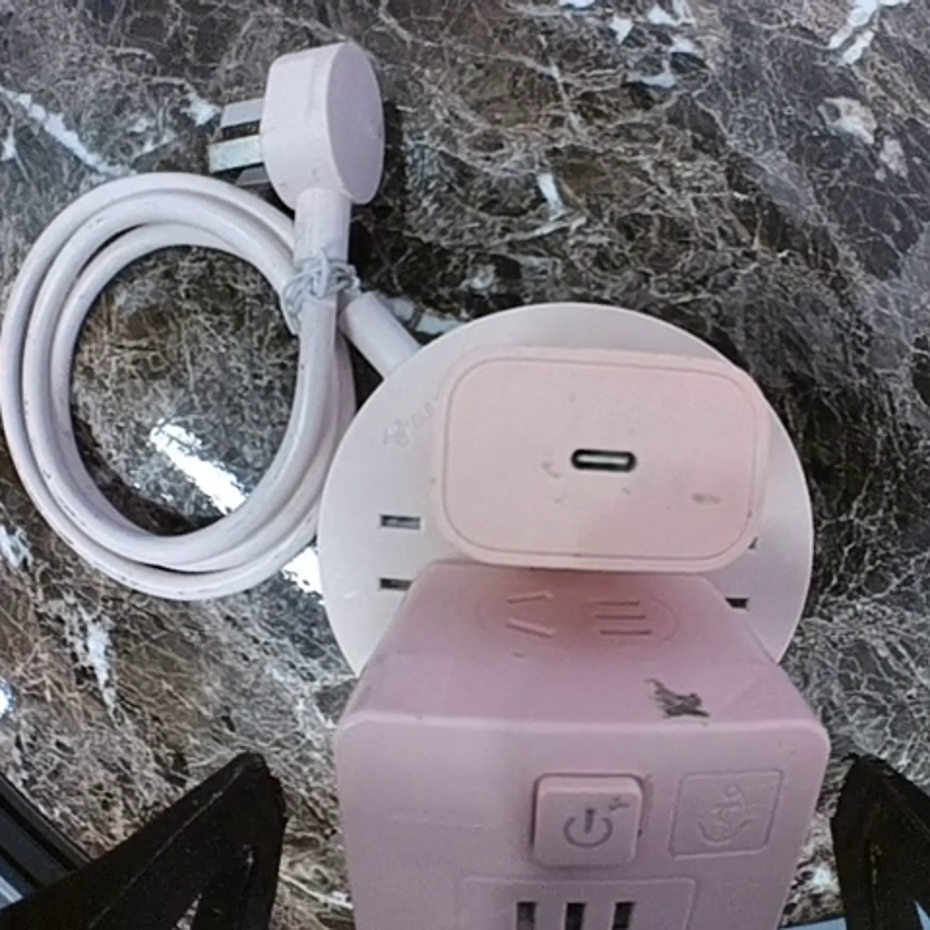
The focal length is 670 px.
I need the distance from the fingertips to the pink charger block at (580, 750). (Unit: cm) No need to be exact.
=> approx. 3cm
